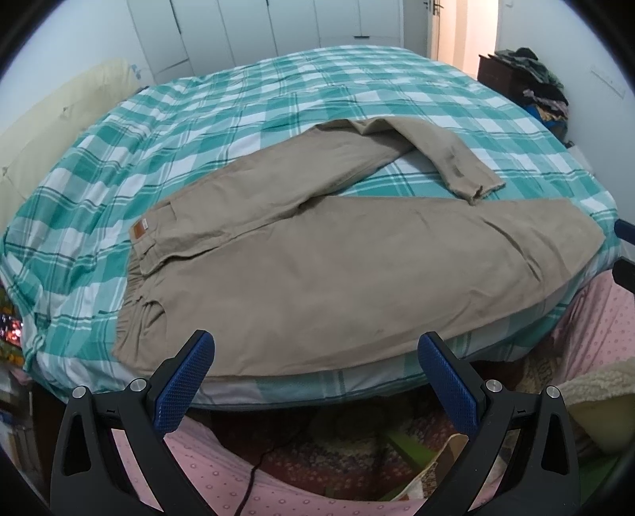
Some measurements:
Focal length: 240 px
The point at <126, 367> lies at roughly 253 millimeters from the camera.
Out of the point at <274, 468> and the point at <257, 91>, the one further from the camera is the point at <257, 91>.
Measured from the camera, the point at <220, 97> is 794 millimeters away.
